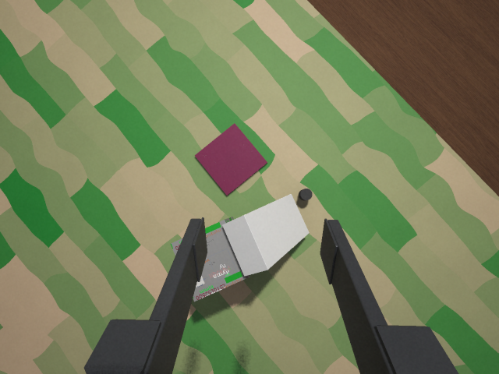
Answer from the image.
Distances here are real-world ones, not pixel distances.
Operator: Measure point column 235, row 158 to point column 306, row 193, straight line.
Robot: Approx. 136 millimeters.
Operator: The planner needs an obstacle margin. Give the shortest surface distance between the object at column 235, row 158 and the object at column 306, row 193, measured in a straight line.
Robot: Approx. 75 millimeters.
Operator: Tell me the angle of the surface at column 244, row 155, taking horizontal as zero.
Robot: Approx. 0 degrees.
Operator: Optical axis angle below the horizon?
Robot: Approx. 85 degrees.
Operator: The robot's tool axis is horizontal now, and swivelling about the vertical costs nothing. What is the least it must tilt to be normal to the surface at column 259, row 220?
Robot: Approx. 33 degrees.
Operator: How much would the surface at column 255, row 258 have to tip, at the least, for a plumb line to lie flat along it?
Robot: Approx. 57 degrees.
